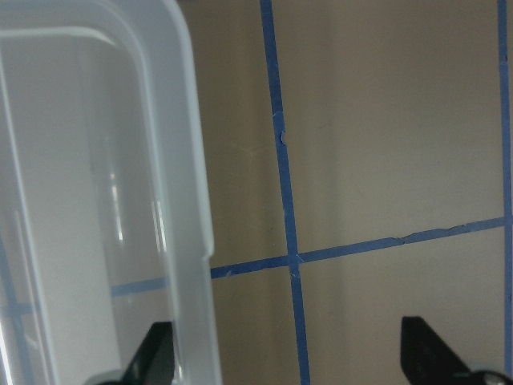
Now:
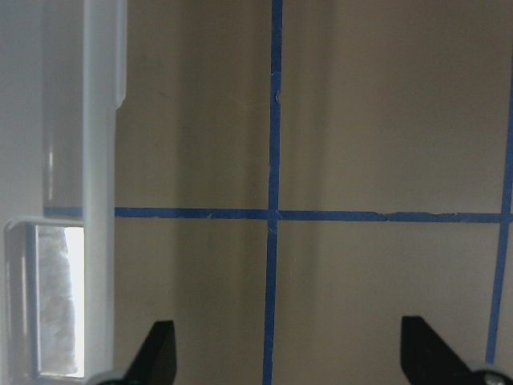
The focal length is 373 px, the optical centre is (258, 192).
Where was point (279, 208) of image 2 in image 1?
[299, 252]
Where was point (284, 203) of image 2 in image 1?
[303, 245]
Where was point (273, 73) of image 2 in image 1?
[275, 113]
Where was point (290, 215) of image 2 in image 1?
[311, 256]
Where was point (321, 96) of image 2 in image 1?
[327, 130]
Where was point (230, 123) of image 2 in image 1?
[237, 173]
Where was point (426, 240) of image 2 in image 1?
[442, 255]
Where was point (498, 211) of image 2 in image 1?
[502, 215]
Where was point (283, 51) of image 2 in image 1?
[282, 89]
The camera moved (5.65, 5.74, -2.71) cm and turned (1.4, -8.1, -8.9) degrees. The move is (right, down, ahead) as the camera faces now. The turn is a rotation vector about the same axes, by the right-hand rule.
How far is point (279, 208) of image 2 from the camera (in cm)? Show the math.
Same point in image 1: (299, 252)
Lens distortion: small
Corrected for the turn = (299, 252) rotated by (-1.4, 8.1, 8.9) degrees = (343, 273)
Disparity in y = 273 − 208 = 65 px
Pixels from centre = 273 − 192 = 81 px
Depth = (focal length × move down − pixels from centre × move ahead) ÷ disparity = (373 × 5.74 − 81 × (-2.71)) ÷ 65 = (2141.02 − (-219.51)) ÷ 65 = 2360.53 ÷ 65 = 36.3 cm
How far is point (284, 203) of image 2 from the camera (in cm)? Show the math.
Same point in image 1: (303, 245)
Lens distortion: small
Corrected for the turn = (303, 245) rotated by (-1.4, 8.1, 8.9) degrees = (348, 267)
Disparity in x = 348 − 284 = 64 px
Pixels from centre = 348 − 258 = 90 px
Depth = (focal length × move right − pixels from centre × move ahead) ÷ disparity = (373 × 5.65 − 90 × (-2.71)) ÷ 64 = (2107.45 − (-243.9)) ÷ 64 = 2351.35 ÷ 64 = 36.7 cm
